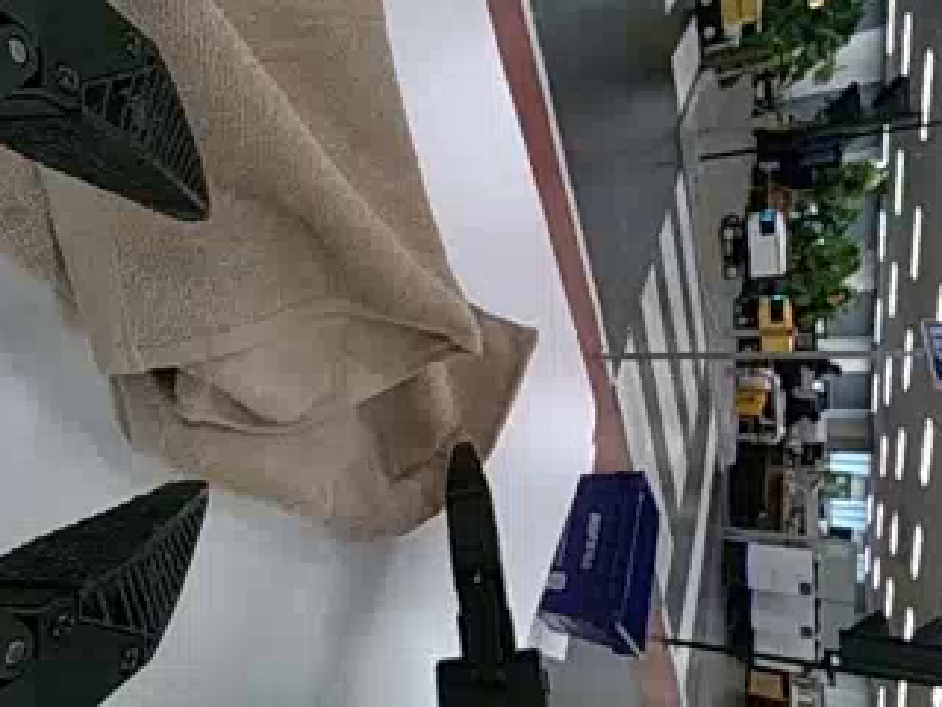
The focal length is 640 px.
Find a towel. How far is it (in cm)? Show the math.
Location: (307, 360)
Edges: (106, 376), (416, 157)
Size in the image = sqrt((416 - 106)^2 + (376 - 157)^2) = 380 px
Physical size ≈ 16.7 cm
Depth = focal length * physical size / size in the image = 640 * 16.7 / 380 = 28.1 cm
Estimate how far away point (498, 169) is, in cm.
59.0
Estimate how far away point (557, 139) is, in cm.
319.0
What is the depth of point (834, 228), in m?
10.814
